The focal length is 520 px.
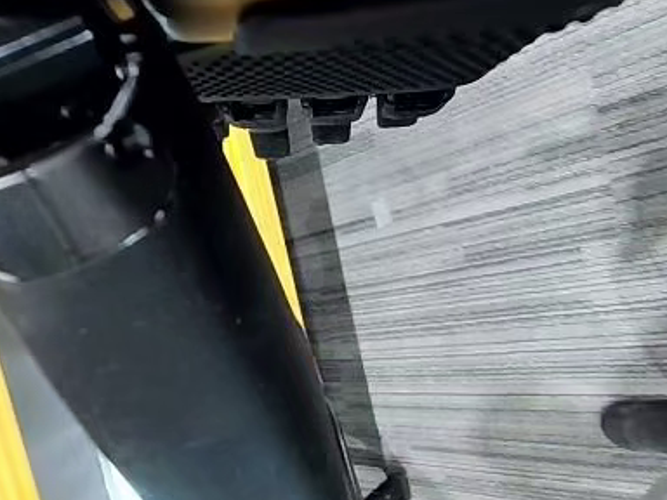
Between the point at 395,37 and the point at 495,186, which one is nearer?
the point at 395,37

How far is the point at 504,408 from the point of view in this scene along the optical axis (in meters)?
0.735

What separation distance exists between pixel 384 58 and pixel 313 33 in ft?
0.052

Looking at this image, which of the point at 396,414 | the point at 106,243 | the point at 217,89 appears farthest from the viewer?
the point at 396,414

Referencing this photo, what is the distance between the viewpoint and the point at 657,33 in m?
0.583

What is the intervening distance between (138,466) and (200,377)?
0.020 metres

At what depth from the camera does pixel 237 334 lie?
0.239 ft

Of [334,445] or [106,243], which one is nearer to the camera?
[106,243]

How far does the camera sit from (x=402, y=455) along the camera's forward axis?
846 mm

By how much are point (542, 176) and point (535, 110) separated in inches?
3.04

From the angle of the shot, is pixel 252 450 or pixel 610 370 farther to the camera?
pixel 610 370

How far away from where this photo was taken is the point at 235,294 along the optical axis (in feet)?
0.235

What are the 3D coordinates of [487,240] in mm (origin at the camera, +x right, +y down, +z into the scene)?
(199, -12, 714)

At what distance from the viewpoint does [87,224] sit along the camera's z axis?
0.193ft

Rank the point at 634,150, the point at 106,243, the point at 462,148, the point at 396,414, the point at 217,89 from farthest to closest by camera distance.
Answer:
the point at 396,414, the point at 462,148, the point at 634,150, the point at 217,89, the point at 106,243

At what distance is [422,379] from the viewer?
803mm

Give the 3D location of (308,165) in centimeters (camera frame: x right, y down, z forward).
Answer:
(-4.4, -13.7, 86.1)

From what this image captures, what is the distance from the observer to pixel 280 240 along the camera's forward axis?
0.729m

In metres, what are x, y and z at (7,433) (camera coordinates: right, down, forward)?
(-0.285, 0.160, 0.423)

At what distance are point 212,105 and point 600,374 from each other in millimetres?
679

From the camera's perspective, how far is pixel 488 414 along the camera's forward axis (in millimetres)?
749

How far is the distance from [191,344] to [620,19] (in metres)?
0.664

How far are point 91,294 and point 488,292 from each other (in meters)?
0.703
